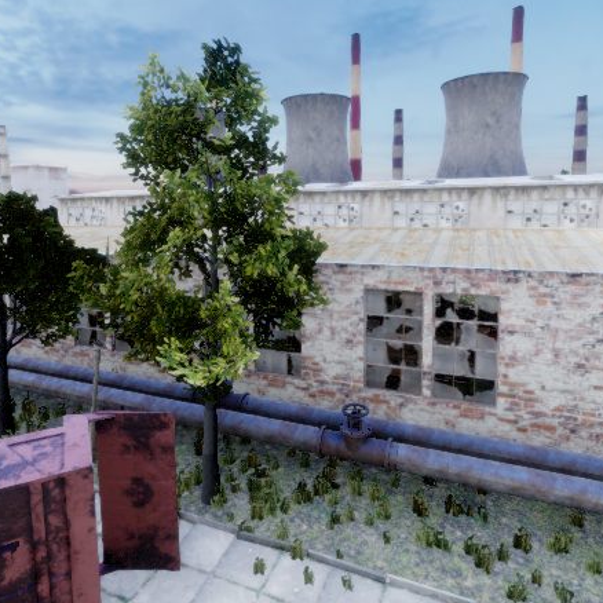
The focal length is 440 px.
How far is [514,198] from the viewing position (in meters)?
30.9

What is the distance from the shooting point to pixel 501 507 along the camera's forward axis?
10504mm

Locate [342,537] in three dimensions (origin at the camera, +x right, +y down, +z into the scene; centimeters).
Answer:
(81, 473, 961)

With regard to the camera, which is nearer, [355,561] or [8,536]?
[8,536]

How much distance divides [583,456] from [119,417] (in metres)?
9.60

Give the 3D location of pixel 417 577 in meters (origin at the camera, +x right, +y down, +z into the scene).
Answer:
(2.09, 4.93, 8.67)

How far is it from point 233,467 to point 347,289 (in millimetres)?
5803

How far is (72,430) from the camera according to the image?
7355mm

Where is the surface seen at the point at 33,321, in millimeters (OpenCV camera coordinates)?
(-7575, 508, 12421)

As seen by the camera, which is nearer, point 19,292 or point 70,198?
point 19,292

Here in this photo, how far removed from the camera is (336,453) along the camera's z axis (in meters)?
10.8

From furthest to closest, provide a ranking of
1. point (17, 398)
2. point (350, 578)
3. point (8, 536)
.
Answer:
point (17, 398) > point (350, 578) > point (8, 536)

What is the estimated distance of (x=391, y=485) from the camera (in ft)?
36.6

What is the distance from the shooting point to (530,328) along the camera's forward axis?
38.7ft

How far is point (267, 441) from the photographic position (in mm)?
11517

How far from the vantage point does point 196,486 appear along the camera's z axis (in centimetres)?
1120

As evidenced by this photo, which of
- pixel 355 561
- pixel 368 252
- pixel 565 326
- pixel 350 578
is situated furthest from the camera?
pixel 368 252

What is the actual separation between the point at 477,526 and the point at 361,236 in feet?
33.4

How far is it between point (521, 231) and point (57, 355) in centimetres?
1909

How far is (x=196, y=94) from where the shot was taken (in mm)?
8383

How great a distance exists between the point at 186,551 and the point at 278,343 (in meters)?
4.37

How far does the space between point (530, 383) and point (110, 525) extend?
1039 cm

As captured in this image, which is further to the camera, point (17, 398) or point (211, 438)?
point (17, 398)
